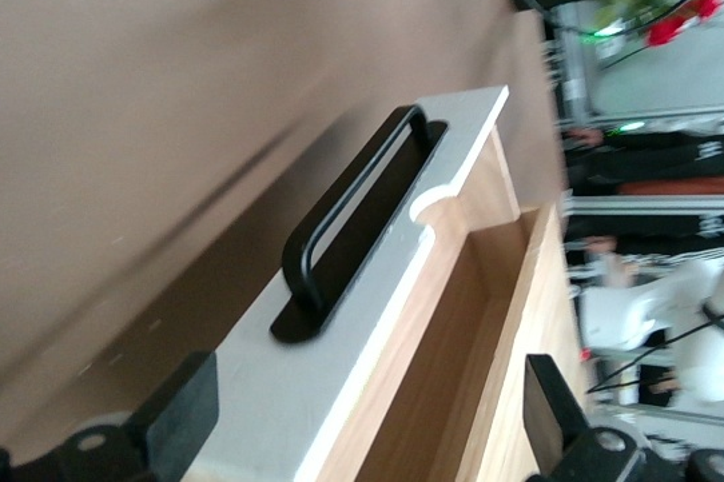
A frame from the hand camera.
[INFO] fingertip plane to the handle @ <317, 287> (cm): 7.6
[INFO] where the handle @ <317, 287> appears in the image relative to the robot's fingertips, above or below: above
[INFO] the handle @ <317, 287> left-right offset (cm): left: 3.1
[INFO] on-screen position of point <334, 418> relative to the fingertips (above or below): below
